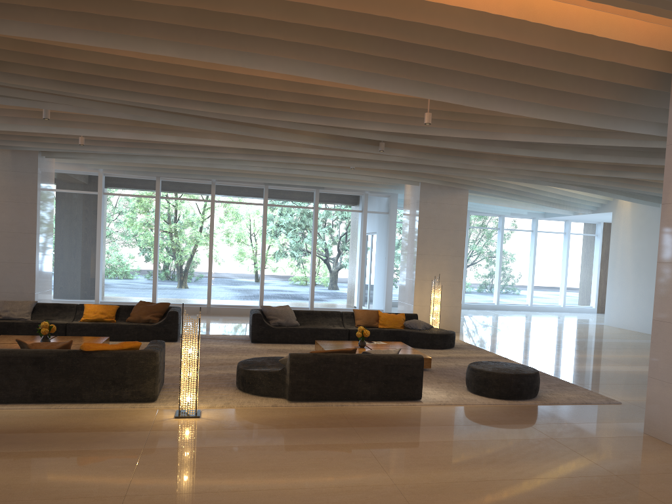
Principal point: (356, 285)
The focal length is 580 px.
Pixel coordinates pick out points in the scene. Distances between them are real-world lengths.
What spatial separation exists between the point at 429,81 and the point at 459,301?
8942 mm

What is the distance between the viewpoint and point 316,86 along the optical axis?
286 inches

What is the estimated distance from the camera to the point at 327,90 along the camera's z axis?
7.30 m

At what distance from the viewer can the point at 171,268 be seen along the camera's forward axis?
1532cm

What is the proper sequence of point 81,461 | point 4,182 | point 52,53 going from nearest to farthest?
point 81,461
point 52,53
point 4,182

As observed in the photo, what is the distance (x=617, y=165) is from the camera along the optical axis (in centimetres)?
1074

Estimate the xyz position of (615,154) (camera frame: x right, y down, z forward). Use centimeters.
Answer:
(416, -210, 935)

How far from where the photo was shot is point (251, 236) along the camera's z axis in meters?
15.7

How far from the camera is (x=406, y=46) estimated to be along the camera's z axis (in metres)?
5.57

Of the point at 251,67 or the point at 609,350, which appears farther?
the point at 609,350

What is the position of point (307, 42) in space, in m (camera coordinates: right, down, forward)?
(-0.44, -2.19, 5.25)

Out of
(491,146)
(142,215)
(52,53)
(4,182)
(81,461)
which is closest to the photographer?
(81,461)

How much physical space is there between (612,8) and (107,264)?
13.3 meters

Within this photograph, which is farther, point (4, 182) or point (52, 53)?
point (4, 182)

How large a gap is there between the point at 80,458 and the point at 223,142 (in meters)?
6.36

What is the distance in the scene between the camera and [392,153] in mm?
9771

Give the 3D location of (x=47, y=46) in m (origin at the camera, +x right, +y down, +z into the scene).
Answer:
(-3.32, -2.57, 6.26)

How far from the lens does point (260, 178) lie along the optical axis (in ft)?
48.9

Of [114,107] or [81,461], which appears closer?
[81,461]

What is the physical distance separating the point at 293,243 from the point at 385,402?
9.53 meters

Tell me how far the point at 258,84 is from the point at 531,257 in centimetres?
1676

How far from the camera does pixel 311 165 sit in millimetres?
12178

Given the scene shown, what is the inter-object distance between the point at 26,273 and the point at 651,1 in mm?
12066
